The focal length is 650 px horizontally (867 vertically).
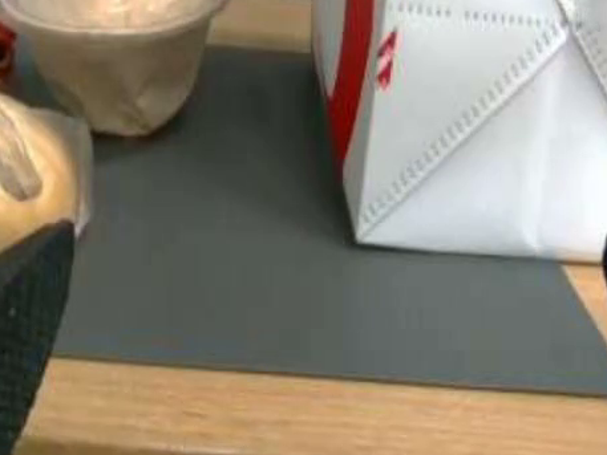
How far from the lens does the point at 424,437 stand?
0.757 feet

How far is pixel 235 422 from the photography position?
22.9 cm

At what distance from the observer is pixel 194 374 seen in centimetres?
24.7

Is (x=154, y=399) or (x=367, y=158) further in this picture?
(x=367, y=158)

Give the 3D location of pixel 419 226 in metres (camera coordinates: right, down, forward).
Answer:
(0.058, -0.001, 0.328)

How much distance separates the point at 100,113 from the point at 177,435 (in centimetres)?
22.5

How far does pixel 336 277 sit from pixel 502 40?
0.376 ft

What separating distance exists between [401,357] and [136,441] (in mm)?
109

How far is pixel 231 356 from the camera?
25.7 centimetres

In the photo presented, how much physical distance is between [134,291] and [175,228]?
0.171 ft

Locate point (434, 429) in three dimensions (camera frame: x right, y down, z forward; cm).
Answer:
(4.7, 5.5, 23.5)

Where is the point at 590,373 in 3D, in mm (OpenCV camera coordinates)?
(117, 45, 268)

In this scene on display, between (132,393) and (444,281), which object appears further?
(444,281)

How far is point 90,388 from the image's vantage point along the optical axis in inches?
9.29

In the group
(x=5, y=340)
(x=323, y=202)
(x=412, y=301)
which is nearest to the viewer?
(x=5, y=340)

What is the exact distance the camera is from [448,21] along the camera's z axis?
29.7 cm

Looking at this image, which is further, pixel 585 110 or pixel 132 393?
pixel 585 110

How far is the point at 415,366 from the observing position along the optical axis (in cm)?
26.0

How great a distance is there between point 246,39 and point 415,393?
1.441 ft

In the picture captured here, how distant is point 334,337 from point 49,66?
22.7 cm

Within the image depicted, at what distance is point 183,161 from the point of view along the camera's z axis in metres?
0.399

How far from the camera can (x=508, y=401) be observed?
0.250 m

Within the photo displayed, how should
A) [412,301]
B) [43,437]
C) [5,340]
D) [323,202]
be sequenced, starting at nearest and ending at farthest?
[5,340] < [43,437] < [412,301] < [323,202]
